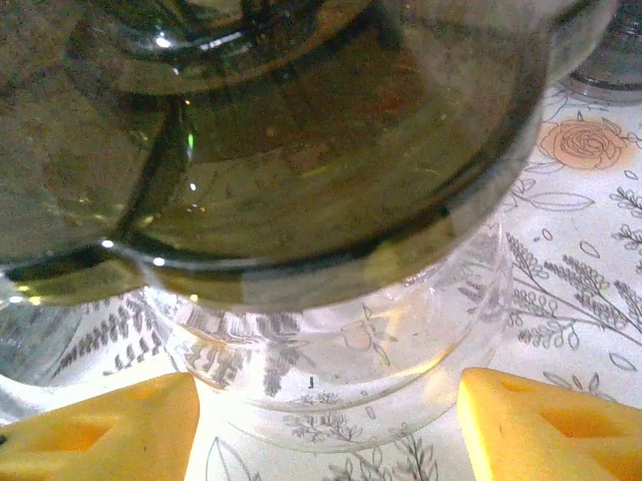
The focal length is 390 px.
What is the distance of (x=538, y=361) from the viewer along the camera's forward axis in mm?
114

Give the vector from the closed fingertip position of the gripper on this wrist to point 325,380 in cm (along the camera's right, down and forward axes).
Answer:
(-0.1, 0.9, 3.0)

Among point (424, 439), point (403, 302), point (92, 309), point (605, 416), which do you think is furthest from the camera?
point (92, 309)

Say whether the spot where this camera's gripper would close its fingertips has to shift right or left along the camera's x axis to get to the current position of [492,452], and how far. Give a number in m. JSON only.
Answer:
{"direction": "right", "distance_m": 0.033}

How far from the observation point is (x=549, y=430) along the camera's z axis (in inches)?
2.48

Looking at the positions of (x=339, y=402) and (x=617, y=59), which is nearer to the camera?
(x=339, y=402)

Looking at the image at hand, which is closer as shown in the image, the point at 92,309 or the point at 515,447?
the point at 515,447

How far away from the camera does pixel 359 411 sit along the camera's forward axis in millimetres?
117

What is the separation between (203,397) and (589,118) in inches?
7.14

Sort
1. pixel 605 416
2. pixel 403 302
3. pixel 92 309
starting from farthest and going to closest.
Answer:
pixel 92 309, pixel 403 302, pixel 605 416

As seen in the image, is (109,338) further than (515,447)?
Yes

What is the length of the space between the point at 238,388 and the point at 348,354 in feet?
0.124

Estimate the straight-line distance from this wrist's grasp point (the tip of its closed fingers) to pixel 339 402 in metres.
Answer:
0.029

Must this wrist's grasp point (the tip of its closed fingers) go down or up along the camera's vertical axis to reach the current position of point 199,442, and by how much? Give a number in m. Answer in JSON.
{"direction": "down", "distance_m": 0.027}

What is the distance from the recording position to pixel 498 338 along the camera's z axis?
0.119 meters

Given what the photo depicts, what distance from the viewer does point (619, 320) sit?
115 millimetres

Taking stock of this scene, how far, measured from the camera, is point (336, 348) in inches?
5.05

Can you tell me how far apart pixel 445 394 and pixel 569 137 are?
11.3 cm

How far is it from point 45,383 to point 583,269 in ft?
0.628

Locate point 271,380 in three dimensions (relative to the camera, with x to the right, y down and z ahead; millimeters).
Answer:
(-17, 45, 127)

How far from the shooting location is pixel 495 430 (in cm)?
7.7

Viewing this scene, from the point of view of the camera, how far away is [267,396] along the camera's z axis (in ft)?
0.408

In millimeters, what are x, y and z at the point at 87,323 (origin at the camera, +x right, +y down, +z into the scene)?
(-93, 33, 154)

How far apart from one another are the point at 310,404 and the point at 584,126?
14.9 cm

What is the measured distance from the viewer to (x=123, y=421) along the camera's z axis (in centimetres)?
6.8

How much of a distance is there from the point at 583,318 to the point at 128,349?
15.4 cm

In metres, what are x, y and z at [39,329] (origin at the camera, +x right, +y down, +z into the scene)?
(-0.104, 0.033, 0.142)
